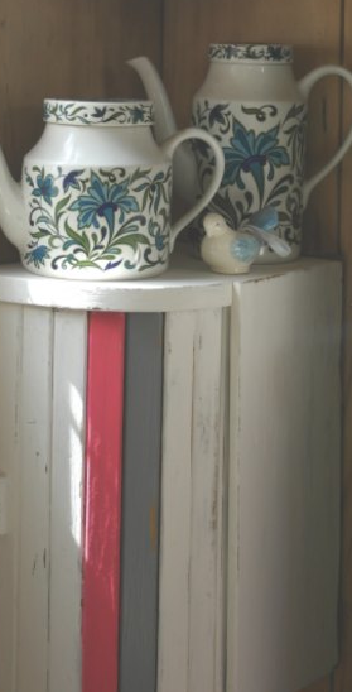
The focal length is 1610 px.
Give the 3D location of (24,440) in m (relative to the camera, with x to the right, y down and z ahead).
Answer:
(-0.19, 0.12, 2.02)

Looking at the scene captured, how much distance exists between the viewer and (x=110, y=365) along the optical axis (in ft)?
6.35

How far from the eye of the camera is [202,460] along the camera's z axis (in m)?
2.02

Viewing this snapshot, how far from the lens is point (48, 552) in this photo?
6.60 feet

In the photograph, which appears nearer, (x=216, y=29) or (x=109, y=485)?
(x=109, y=485)

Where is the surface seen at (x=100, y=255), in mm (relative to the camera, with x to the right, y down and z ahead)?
(-93, -111, 1977)

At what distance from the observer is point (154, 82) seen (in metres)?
2.20

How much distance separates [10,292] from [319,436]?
0.51 meters

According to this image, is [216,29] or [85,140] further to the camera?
[216,29]

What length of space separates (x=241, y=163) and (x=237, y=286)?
0.23 metres

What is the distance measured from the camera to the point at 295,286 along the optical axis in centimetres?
214

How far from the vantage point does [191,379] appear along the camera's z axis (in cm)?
198

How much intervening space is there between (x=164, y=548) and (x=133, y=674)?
16 centimetres

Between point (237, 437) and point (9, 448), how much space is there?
0.29 metres

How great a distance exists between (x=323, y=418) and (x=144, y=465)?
37cm

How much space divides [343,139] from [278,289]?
0.91ft

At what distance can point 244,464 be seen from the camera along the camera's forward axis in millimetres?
2058

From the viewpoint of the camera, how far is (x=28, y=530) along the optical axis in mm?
2029

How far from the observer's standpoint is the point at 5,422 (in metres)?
2.03

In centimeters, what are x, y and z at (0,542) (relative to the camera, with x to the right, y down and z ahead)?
(-22, 25, 206)
